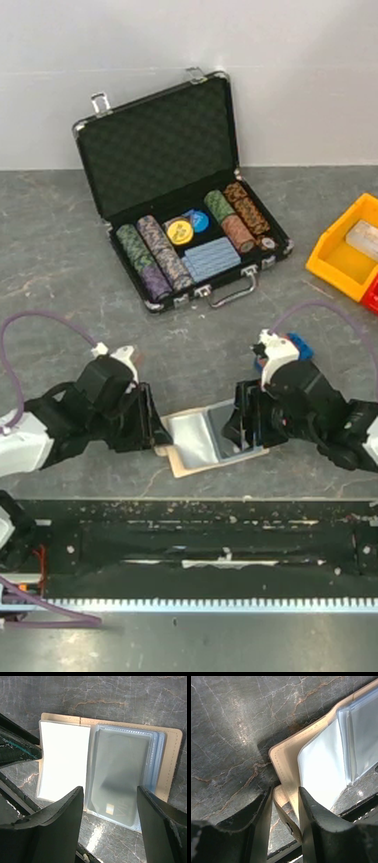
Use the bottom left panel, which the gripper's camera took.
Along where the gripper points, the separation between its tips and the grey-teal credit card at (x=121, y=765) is 2.1 centimetres.
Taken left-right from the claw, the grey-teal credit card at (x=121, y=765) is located 1.0 centimetres right.
